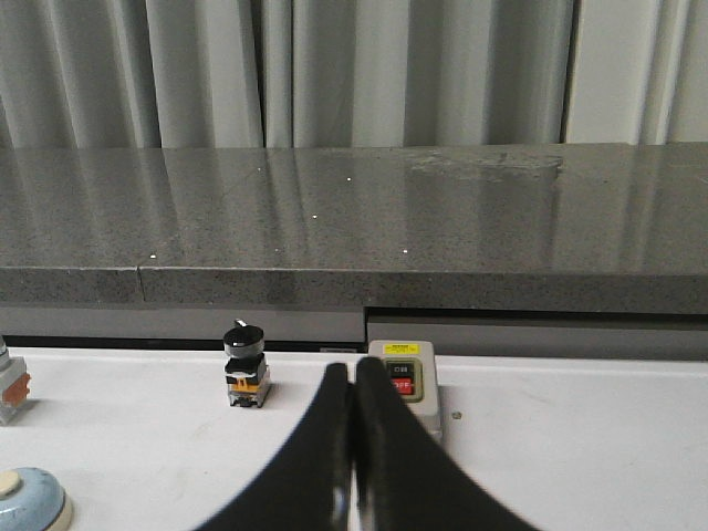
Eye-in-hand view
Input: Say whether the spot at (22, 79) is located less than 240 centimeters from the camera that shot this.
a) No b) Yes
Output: b
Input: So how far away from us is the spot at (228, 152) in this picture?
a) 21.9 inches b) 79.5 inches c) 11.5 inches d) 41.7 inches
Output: d
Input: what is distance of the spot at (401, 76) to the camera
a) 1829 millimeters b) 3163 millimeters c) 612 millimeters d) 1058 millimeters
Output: d
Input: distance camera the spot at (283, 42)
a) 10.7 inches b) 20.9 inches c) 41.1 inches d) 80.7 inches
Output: c
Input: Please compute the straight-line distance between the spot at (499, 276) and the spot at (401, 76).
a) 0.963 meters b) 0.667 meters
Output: b
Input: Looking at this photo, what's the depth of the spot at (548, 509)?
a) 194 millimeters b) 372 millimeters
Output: b
